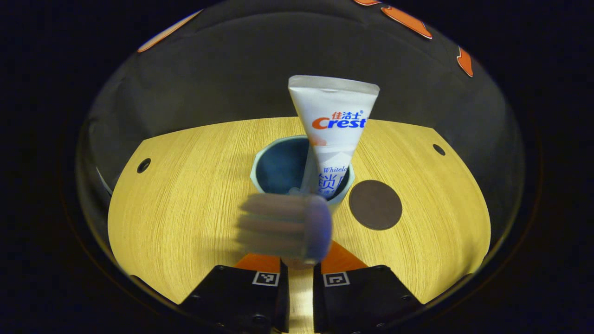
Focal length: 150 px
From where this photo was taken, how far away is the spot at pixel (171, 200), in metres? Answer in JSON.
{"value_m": 0.223}
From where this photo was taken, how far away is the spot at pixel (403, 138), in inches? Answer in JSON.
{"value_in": 14.0}
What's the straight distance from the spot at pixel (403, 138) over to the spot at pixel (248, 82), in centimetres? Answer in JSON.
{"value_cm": 44.7}
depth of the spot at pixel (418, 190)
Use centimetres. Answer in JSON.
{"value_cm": 24.6}
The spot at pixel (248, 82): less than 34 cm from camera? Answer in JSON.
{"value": true}
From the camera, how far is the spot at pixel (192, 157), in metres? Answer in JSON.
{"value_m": 0.294}
